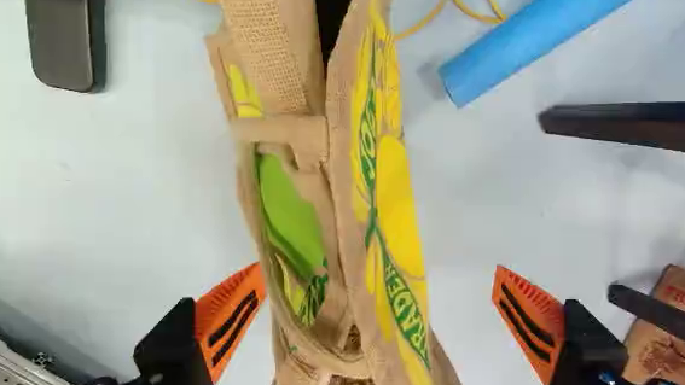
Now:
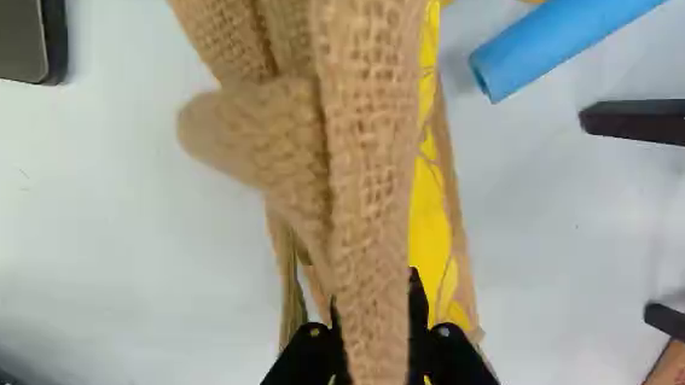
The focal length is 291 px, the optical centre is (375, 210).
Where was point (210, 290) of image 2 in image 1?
[222, 269]
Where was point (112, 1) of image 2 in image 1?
[145, 25]
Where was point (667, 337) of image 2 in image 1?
[632, 317]
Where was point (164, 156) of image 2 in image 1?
[186, 153]
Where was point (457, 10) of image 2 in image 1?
[430, 30]
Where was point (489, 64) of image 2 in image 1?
[450, 78]
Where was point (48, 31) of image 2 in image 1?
[93, 50]
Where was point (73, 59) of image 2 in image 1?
[111, 73]
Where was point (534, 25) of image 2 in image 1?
[484, 47]
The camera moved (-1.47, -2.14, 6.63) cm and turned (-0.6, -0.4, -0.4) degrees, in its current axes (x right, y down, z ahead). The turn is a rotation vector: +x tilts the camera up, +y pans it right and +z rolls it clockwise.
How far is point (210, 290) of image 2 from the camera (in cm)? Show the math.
Match in image 1: (222, 269)
Lens distortion: small
Without the rotation = (222, 269) rotated by (0.6, 0.4, 0.4) degrees = (224, 265)
Parallax in y = 265 - 290 = -25 px
Pixels from centre = 265 - 210 = 55 px
Depth = (focal length · move down - pixels from centre · move ahead) / parallax = (291 · (-2.14) - 55 · 6.63) / (-25) = (-622.74 - 364.65) / (-25) = -987.39 / (-25) = 39.5 cm
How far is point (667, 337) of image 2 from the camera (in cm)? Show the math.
Match in image 1: (632, 317)
Lens distortion: too large to triangulate
Estimated depth ≈ 60.4 cm
